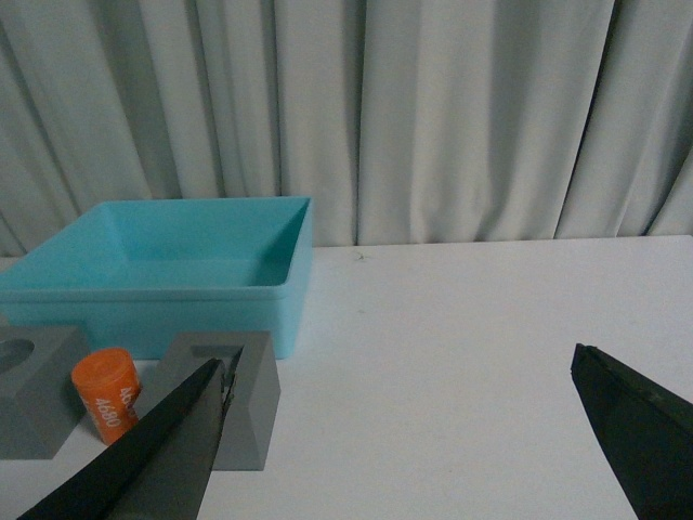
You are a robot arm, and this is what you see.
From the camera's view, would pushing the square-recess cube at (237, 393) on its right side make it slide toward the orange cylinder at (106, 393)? yes
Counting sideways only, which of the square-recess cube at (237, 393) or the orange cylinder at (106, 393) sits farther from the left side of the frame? the square-recess cube
